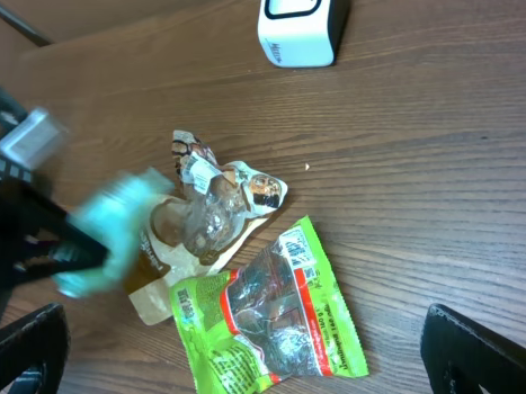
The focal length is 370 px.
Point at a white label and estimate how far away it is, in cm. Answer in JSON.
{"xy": [293, 240], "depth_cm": 34.9}
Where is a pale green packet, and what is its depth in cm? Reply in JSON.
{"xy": [265, 325], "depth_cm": 32.7}
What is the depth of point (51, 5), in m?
0.774
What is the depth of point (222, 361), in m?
0.351
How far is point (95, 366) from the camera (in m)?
0.461
